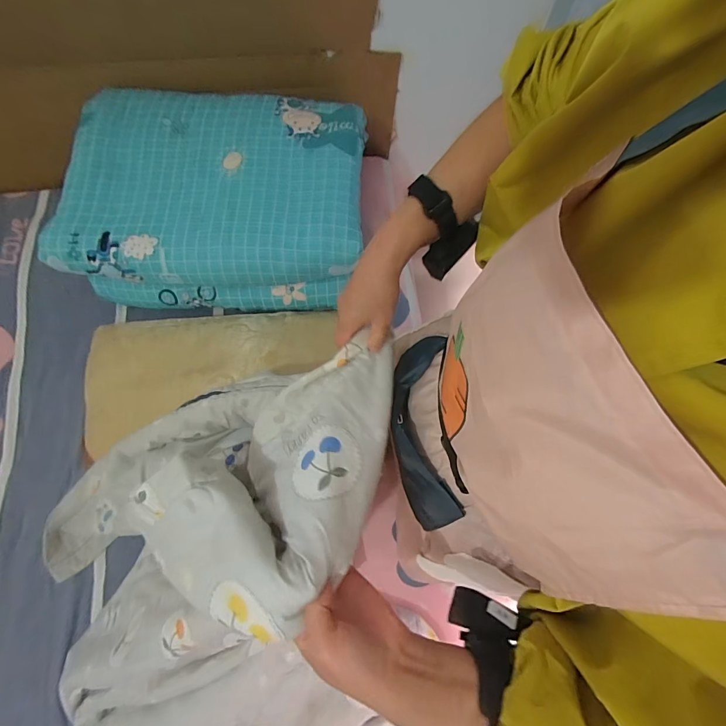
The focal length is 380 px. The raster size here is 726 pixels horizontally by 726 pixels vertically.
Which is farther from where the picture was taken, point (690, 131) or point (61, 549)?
point (61, 549)

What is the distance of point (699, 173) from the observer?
0.491 feet

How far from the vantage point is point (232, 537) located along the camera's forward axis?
322mm

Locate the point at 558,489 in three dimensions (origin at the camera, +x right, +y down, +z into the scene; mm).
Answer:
(106, 69, 205)

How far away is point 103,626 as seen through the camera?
62.7 cm

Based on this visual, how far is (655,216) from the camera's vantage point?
16.0 cm

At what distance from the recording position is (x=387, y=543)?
772 mm

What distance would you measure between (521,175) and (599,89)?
82 mm

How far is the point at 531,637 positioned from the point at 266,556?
0.206m

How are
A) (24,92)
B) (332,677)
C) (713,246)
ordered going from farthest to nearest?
(24,92)
(332,677)
(713,246)

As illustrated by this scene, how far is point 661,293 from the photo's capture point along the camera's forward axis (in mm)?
151

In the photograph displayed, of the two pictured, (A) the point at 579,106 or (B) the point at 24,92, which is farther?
(B) the point at 24,92

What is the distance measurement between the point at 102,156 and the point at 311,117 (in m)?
0.449

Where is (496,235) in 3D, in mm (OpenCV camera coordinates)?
(130, -125, 369)

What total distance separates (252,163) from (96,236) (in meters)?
0.341

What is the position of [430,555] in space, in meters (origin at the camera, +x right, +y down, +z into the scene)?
(0.085, 0.243, 0.477)

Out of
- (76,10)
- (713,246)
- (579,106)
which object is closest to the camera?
(713,246)

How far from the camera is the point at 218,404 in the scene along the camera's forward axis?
1.927ft

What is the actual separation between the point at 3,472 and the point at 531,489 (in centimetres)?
109.8

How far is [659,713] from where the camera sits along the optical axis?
0.197 metres

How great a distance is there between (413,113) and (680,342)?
46.81 inches

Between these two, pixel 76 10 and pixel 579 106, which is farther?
pixel 76 10

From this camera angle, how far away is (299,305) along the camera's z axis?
0.877 m
